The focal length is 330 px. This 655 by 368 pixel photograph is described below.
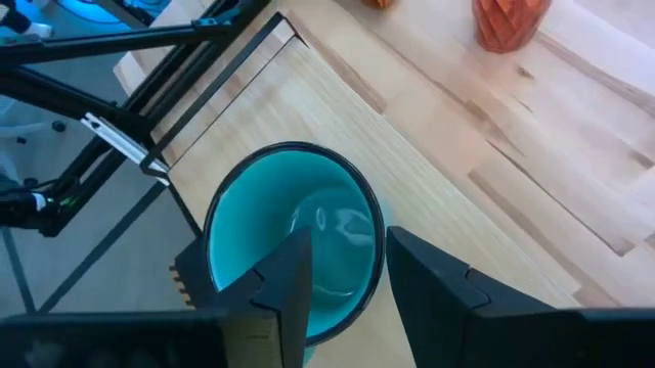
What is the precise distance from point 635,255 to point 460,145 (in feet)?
0.646

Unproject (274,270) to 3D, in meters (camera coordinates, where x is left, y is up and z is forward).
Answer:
(0.011, -0.018, 0.072)

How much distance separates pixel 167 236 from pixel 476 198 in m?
1.248

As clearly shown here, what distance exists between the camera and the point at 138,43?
453 mm

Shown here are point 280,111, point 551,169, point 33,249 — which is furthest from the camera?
point 33,249

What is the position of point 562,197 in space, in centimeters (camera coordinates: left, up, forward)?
(-24.9, -1.3, 34.9)

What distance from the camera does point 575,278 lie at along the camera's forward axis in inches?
13.13

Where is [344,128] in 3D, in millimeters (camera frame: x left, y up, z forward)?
(-15, 50, 294)

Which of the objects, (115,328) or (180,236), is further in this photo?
(180,236)

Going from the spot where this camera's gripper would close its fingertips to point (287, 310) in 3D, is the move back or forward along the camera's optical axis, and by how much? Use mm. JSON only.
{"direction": "back", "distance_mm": 51}

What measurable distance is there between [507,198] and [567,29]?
0.207 meters

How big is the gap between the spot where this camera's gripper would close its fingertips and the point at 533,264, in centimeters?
17.7

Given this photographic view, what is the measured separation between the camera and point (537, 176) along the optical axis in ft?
1.186

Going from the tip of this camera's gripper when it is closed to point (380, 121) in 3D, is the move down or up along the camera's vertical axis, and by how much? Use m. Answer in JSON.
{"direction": "up", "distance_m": 0.073}

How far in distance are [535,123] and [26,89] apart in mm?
616

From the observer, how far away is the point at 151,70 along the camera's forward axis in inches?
23.30

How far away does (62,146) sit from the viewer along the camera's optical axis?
1764mm

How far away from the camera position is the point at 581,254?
0.335 metres

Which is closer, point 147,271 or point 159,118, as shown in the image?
point 159,118

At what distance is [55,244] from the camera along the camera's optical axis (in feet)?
5.333

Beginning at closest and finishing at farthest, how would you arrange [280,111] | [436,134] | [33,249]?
[280,111] → [436,134] → [33,249]

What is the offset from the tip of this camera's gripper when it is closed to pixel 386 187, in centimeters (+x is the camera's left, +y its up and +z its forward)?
(-3.7, 1.7, 16.3)

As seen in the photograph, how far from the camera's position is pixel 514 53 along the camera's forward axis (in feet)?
1.285

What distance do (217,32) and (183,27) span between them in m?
0.055

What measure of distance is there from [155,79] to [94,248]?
4.263ft

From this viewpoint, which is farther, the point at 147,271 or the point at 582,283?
the point at 147,271

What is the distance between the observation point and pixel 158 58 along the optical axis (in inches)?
23.31
